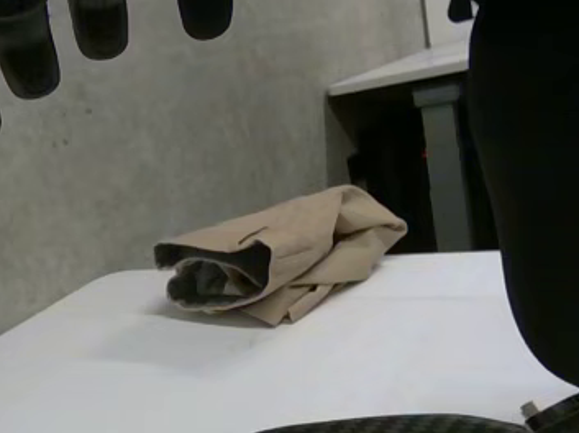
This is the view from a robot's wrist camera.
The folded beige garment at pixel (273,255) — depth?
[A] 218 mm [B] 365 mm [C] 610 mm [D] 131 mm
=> C
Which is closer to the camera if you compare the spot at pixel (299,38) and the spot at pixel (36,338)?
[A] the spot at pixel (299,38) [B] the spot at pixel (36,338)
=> B
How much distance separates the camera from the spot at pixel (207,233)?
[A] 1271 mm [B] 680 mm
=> B
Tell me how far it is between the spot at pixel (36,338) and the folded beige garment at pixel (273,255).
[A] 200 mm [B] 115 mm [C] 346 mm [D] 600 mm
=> C
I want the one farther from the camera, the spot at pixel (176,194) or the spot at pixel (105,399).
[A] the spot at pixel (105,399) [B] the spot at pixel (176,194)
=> B
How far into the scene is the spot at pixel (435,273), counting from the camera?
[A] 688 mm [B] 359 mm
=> A
